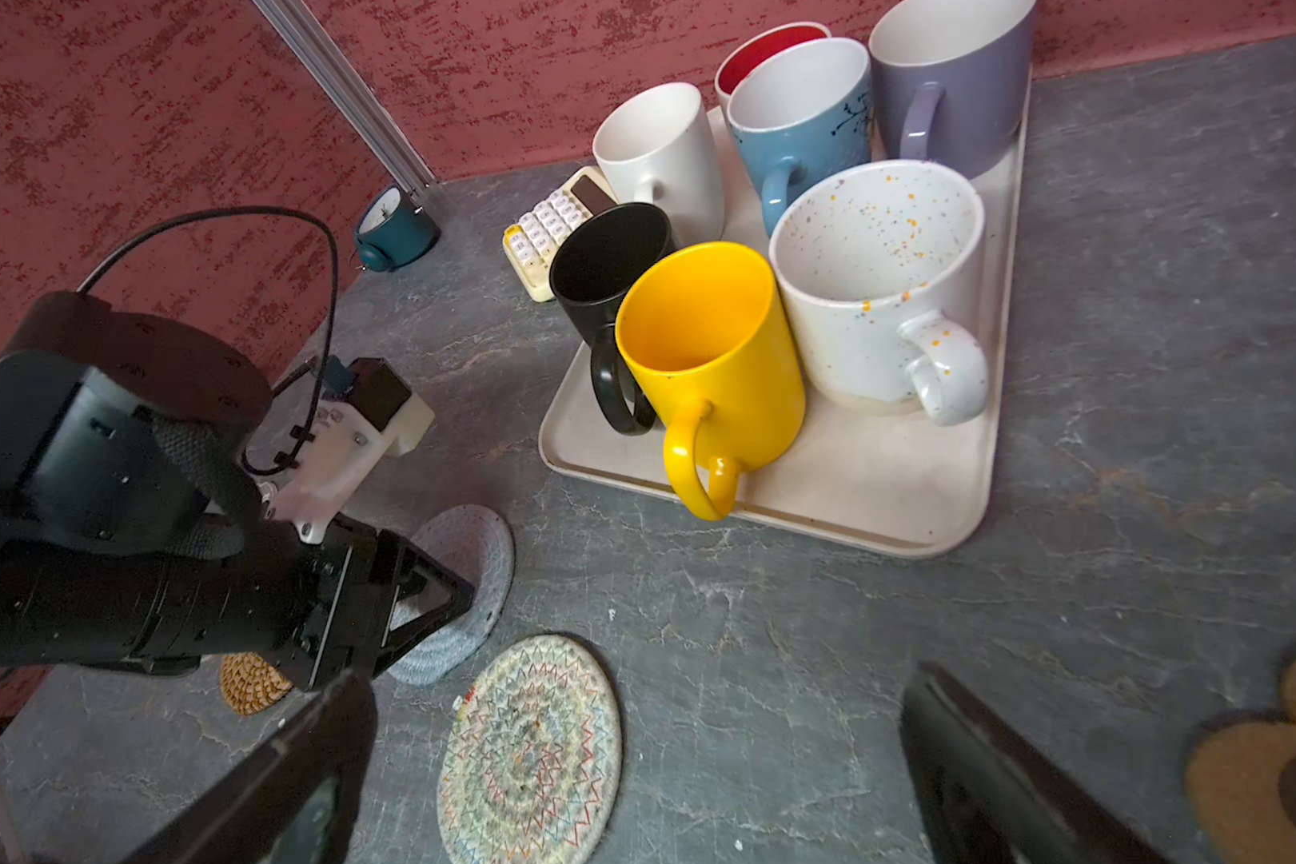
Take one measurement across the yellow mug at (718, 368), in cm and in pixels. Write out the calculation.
Real size: about 11.7 cm
Edge pixels: (674, 253), (756, 468)
Apparent size = sqrt((756 - 674)^2 + (468 - 253)^2) = 230 px
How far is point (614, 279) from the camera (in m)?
0.368
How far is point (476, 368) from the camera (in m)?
0.484
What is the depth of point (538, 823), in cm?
25.4
